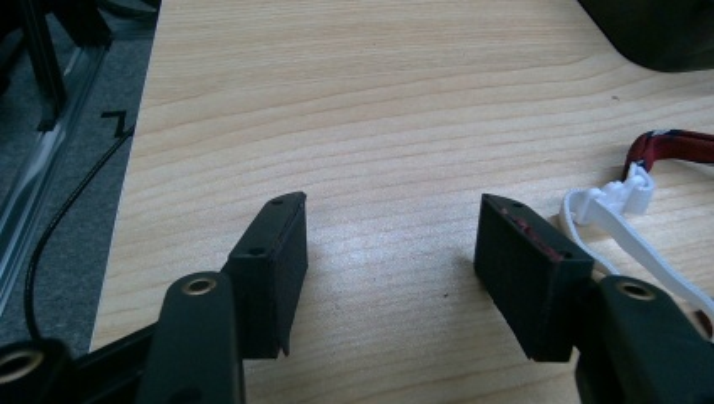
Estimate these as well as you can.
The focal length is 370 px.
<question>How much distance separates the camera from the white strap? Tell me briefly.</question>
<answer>About 10.2cm from the camera.</answer>
